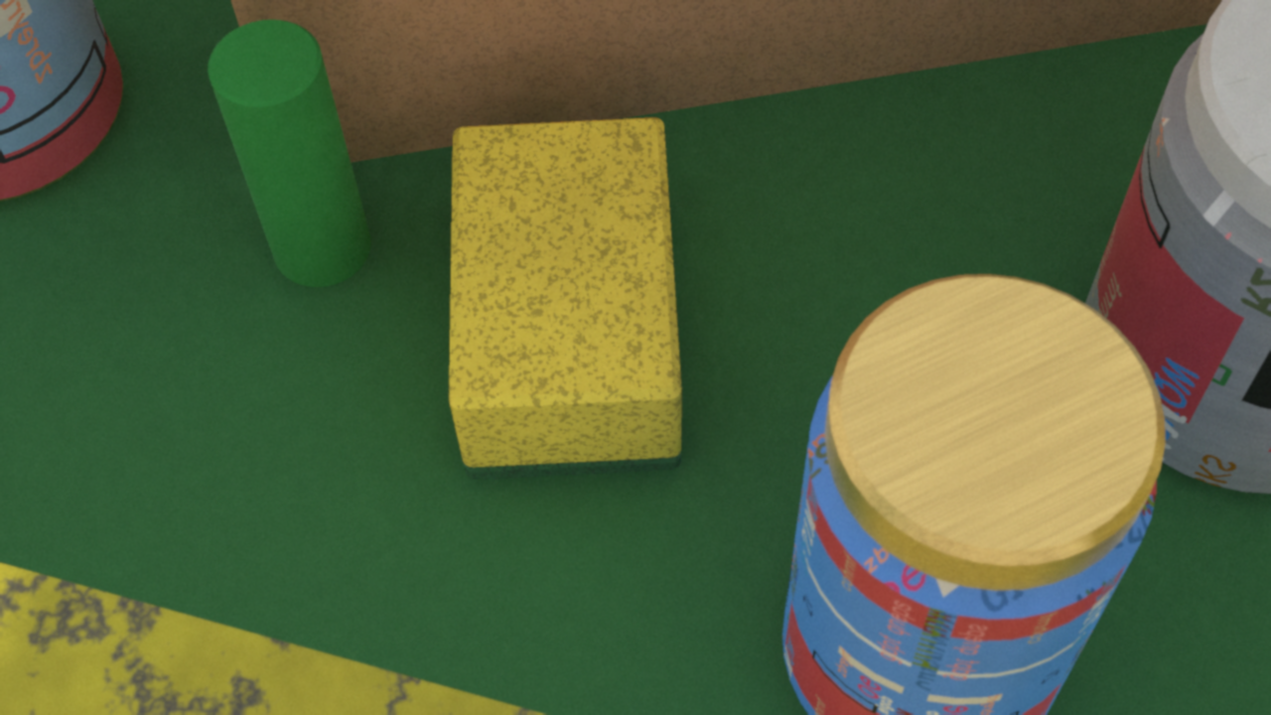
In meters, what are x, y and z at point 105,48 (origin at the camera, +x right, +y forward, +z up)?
(-0.153, 0.496, 0.089)

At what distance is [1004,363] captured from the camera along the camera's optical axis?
1.050ft

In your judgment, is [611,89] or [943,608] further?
[611,89]

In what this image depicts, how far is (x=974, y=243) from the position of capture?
48.1 centimetres

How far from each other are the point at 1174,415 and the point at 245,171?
24.1cm

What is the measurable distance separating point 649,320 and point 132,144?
0.594ft

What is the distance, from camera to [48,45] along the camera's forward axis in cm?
46.1

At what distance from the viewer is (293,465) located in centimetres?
45.0

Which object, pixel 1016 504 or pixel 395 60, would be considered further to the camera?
pixel 395 60

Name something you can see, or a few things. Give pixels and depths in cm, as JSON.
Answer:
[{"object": "jar", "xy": [967, 501], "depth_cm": 30.5}]

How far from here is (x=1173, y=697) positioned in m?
0.41

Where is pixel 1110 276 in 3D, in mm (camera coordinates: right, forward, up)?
(118, 425, 20)

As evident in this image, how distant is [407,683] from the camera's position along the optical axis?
1.40 m

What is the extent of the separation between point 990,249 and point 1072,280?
0.079 feet

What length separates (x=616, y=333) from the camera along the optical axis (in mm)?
421

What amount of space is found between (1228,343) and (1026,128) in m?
0.13

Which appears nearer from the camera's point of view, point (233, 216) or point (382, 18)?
point (382, 18)

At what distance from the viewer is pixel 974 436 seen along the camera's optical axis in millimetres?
312
